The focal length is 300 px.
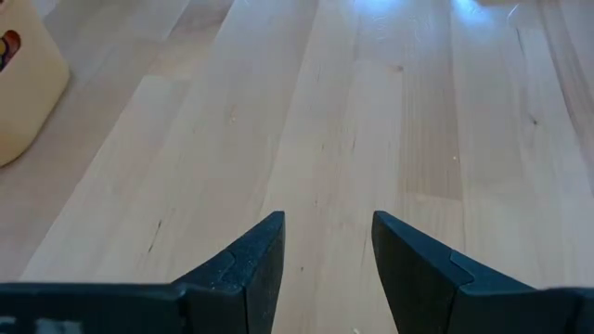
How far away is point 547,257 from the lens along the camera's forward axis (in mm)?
196

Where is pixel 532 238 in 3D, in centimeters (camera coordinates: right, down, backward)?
(15.8, 4.7, -20.2)

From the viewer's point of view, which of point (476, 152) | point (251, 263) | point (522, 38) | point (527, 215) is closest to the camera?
point (251, 263)

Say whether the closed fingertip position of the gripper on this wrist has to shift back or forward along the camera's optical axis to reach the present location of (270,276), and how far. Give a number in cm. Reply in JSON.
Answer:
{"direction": "back", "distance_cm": 3.1}

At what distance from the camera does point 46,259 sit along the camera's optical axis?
0.20 metres

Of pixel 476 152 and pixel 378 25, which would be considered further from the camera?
pixel 378 25

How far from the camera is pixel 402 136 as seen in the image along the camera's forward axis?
0.24 metres

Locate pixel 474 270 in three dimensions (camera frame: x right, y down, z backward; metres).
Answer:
(0.038, 0.022, -0.064)

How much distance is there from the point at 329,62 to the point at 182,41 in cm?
14.9

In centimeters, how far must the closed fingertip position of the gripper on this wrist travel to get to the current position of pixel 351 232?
10.1

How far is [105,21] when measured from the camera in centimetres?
31.4

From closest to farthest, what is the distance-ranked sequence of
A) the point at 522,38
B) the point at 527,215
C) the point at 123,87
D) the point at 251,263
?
the point at 251,263 → the point at 527,215 → the point at 123,87 → the point at 522,38

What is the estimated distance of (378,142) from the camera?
240mm

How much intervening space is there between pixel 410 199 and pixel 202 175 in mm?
154

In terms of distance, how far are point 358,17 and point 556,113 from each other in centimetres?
20.4

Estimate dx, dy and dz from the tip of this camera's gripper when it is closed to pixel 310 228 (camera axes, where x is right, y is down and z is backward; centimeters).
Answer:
(-0.3, 2.1, -9.6)

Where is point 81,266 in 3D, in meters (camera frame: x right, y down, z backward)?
(-0.142, 0.063, -0.193)

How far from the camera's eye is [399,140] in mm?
241

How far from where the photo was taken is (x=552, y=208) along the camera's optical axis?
21.3cm

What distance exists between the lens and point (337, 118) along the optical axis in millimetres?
251

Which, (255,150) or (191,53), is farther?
(191,53)

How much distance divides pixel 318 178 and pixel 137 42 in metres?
0.23

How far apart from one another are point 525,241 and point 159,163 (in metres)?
0.27

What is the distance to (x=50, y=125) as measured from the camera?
0.25m

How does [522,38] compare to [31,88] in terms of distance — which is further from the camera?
[522,38]

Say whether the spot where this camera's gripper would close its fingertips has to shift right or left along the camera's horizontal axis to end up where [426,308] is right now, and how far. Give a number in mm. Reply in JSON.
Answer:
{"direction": "right", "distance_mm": 19}

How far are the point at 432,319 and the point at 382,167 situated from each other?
16.9 cm
